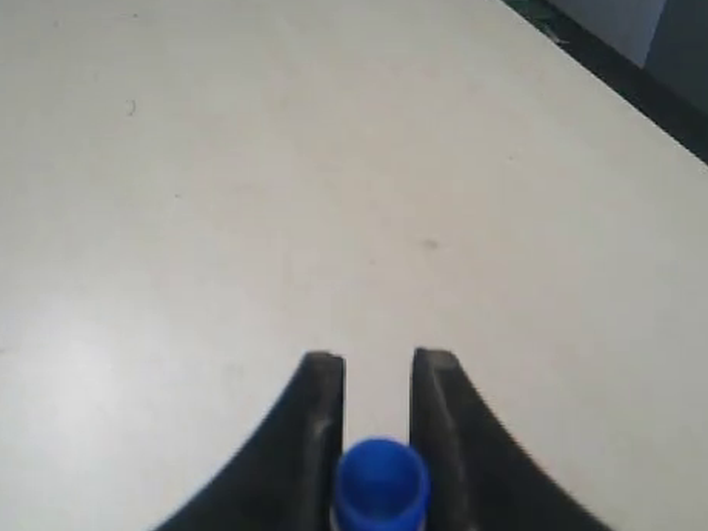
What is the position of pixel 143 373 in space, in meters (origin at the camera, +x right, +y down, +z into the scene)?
(-0.090, 0.046, 0.336)

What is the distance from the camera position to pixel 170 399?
12.89 inches

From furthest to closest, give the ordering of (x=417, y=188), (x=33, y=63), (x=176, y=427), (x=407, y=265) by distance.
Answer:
(x=33, y=63), (x=417, y=188), (x=407, y=265), (x=176, y=427)

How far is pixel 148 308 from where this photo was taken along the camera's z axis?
14.25 inches

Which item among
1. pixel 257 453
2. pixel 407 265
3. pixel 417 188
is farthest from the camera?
pixel 417 188

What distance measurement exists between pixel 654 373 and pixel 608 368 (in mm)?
21

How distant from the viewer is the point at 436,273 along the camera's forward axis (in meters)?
0.39

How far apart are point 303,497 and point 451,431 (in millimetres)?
22

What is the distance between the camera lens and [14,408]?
12.67 inches

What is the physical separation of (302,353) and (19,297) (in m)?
0.14

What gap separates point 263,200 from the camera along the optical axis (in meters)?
0.42

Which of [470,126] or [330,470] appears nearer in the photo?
[330,470]

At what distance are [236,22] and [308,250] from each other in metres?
0.25

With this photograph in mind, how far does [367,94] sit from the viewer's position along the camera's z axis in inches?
19.70

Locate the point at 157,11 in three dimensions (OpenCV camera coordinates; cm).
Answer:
(-14.8, -19.2, 56.7)

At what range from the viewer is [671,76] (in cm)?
89.9

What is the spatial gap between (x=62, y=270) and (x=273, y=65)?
8.62 inches

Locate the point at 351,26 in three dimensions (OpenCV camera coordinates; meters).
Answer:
(-0.002, -0.182, 0.567)

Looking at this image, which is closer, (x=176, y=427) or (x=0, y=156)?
(x=176, y=427)

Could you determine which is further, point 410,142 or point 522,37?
point 522,37

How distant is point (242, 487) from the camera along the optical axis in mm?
81

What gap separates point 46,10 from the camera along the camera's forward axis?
55.9cm

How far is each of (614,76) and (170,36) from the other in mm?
559
